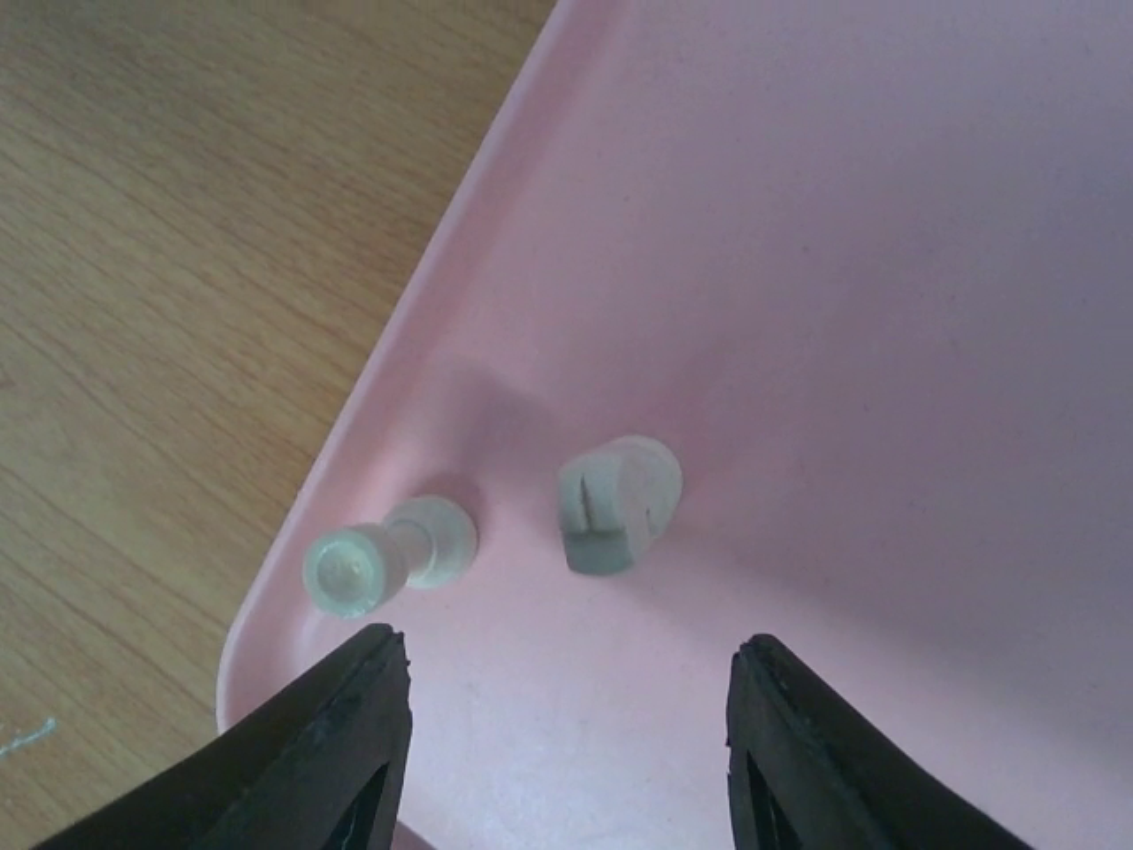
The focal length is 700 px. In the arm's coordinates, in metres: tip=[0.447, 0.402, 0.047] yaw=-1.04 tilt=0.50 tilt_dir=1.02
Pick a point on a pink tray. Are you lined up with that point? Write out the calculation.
Pink tray: pixel (804, 243)
Spot straight below the gripper: (613, 617)
Gap right in the picture ≈ 0.031 m
Gap up in the picture ≈ 0.063 m
Picture right, in the arm's axes = (cos(yaw), sin(yaw)) = (cos(-1.04), sin(-1.04)) = (0.506, -0.862)
Picture up, in the arm's axes = (-sin(yaw), cos(yaw)) = (0.862, 0.506)
Move = gap right × picture right + gap up × picture up = 0.031 × (0.506, -0.862) + 0.063 × (0.862, 0.506) = (0.070, 0.005) m
New position = tip + move = (0.447, 0.402) + (0.070, 0.005) = (0.517, 0.407) m
Distance to move = √(0.070² + 0.005²) = 0.070 m
Lined up (within 0.02 m)? 0.070 ≥ 0.02, so no
